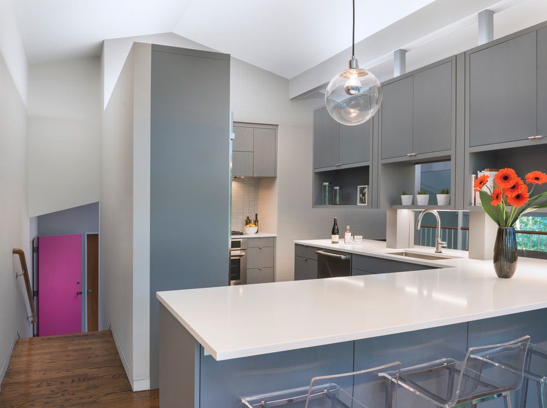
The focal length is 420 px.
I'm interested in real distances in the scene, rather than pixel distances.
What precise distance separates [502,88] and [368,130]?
1457 mm

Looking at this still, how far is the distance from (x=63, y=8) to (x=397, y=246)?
3916mm

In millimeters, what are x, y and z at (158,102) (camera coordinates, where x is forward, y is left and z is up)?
(2936, 803, 711)

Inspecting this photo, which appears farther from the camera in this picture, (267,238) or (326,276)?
(267,238)

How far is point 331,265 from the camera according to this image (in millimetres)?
4160

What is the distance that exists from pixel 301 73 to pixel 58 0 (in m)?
3.19

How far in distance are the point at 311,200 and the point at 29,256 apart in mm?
3959

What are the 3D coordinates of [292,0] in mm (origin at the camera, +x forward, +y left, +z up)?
(4309, -189, 2078)

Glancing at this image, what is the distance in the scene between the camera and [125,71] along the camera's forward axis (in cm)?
331

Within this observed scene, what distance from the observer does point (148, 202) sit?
293 cm

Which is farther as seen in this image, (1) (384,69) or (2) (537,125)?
(1) (384,69)

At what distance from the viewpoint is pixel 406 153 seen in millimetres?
3789

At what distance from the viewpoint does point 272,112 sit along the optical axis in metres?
6.15

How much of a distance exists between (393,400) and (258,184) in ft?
17.1

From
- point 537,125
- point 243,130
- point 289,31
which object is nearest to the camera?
point 537,125

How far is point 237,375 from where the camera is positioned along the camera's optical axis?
1461 millimetres

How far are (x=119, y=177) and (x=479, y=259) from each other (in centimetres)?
301

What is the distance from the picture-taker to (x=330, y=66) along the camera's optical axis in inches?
211

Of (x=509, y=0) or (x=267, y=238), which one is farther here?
(x=267, y=238)

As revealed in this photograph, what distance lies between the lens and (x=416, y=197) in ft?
12.7

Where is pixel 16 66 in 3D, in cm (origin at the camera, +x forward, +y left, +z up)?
(411, 251, 134)

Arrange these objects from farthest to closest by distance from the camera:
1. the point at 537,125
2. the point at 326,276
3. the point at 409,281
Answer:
1. the point at 326,276
2. the point at 537,125
3. the point at 409,281

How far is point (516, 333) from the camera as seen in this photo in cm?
204
